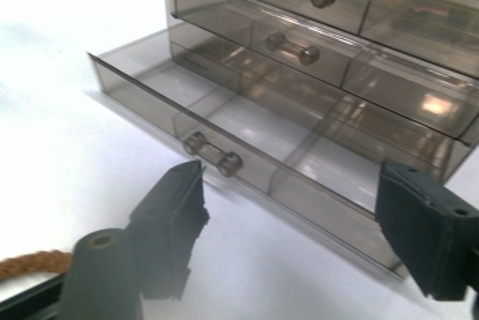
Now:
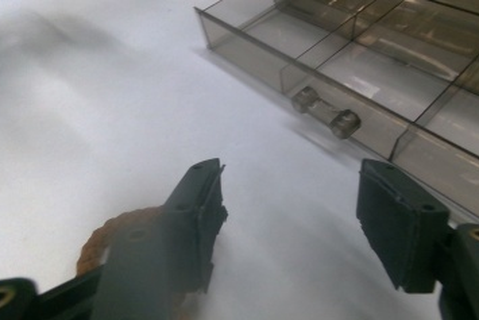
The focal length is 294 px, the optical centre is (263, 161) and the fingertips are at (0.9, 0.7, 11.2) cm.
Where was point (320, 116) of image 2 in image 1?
[208, 158]
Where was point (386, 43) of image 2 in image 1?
[267, 98]
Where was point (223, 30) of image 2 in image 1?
[118, 77]
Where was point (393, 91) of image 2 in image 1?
[271, 137]
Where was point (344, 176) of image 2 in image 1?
[232, 210]
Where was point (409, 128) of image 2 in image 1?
[280, 168]
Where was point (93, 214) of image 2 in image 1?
out of view
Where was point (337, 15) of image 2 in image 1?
[226, 72]
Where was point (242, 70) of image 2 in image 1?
[137, 115]
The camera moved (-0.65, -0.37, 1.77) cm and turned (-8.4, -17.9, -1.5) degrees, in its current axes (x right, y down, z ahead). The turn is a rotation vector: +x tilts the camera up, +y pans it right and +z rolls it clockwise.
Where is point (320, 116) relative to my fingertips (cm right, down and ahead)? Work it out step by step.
Same point in image 1: (208, 158)
Lens distortion: small
Corrected for the turn = (208, 158) rotated by (8.4, 17.9, 1.5) degrees = (301, 114)
Shift in x = 301 - 320 = -19 px
Pixels from centre = 301 - 263 = 38 px
Depth = (focal length * move right - pixels from centre * move ahead) / shift = (294 * (-0.65) - 38 * 1.77) / (-19) = (-191.1 - 67.26) / (-19) = -258.36 / (-19) = 13.6 cm
Right of the camera = (x - centre x) * depth / focal length = (320 - 263) * 13.6 / 294 = 2.6 cm
Down from the camera = (y - centre y) * depth / focal length = (116 - 161) * 13.6 / 294 = -2.1 cm
From the fingertips = (right, down, depth) - fingertips = (2.6, -2.1, 13.6) - (0.9, 0.7, 11.2) = (1.7, -2.8, 2.4) cm
Between the fingers? no
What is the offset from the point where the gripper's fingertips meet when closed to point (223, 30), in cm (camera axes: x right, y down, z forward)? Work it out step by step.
Same point in image 1: (118, 77)
Lens distortion: small
Corrected for the turn = (118, 77) rotated by (8.4, 17.9, 1.5) degrees = (218, 36)
Shift in y = 36 - 30 = 6 px, too small to triangulate
Estimated depth ~ 17.6 cm
Right of the camera = (x - centre x) * depth / focal length = (223 - 263) * 17.6 / 294 = -2.4 cm
Down from the camera = (y - centre y) * depth / focal length = (30 - 161) * 17.6 / 294 = -7.8 cm
From the fingertips = (right, down, depth) - fingertips = (-2.4, -7.8, 17.6) - (0.9, 0.7, 11.2) = (-3.3, -8.5, 6.4) cm
Between the fingers? no
